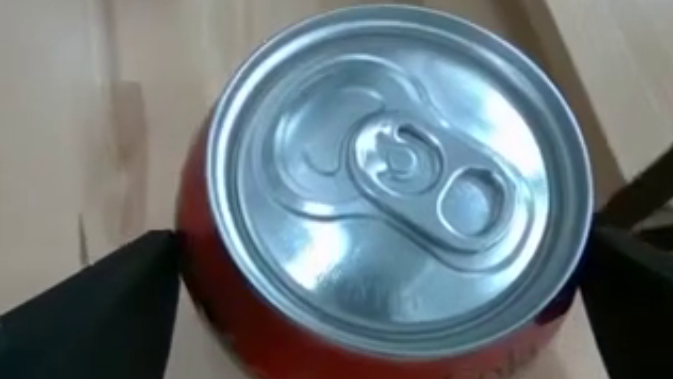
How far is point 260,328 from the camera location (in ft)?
0.30

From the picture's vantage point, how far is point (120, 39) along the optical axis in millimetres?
243

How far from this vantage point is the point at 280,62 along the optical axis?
0.10 meters

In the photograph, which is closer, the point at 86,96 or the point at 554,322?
the point at 554,322

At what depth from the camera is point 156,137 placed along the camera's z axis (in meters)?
0.23

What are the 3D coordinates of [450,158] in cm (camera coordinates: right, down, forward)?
(1.6, -0.4, 9.8)

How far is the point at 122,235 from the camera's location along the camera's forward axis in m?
0.21

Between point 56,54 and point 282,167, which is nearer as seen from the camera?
point 282,167

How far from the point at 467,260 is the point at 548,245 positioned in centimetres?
1.2

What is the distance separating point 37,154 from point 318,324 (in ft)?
0.54

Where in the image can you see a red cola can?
[388, 205]

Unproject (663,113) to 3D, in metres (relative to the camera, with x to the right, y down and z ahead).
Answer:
(0.094, -0.022, 0.198)

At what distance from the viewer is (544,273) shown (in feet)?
0.31

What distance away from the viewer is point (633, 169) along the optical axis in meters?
0.19

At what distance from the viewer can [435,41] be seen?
106 mm

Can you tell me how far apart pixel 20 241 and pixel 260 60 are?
0.471ft
